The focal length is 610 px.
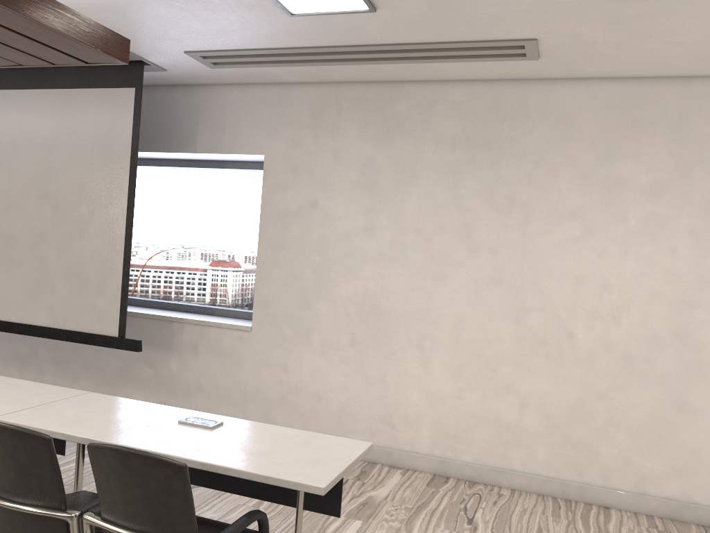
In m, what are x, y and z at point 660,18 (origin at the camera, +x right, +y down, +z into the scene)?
(1.58, -1.29, 3.19)

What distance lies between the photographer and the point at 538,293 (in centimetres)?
438

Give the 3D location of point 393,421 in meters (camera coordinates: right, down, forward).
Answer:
(0.29, 1.19, 4.71)

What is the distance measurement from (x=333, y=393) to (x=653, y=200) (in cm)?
272

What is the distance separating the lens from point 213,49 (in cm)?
428

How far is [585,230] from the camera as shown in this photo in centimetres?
428

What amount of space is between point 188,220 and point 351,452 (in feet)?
12.6

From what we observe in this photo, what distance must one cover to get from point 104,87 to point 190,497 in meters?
3.89

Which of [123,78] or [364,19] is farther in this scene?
[123,78]

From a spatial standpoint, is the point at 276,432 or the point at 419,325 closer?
the point at 276,432

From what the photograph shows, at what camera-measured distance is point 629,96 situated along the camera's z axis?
4.19m

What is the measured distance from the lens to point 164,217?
5.88 meters

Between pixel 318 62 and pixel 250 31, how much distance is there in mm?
636

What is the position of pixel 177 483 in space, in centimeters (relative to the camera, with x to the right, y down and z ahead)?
(-54, 66, 188)

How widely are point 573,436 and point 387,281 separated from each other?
1.72 meters

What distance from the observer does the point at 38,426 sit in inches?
99.5

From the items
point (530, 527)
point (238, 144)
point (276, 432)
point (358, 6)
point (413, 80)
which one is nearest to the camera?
point (276, 432)

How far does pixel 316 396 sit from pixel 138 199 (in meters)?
2.69

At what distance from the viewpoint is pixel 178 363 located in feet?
17.5

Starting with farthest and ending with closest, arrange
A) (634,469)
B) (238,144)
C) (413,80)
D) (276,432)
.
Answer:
(238,144)
(413,80)
(634,469)
(276,432)

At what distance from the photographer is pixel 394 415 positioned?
4.71 m

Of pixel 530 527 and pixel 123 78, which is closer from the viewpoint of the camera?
pixel 530 527

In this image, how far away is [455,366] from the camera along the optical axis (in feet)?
15.0
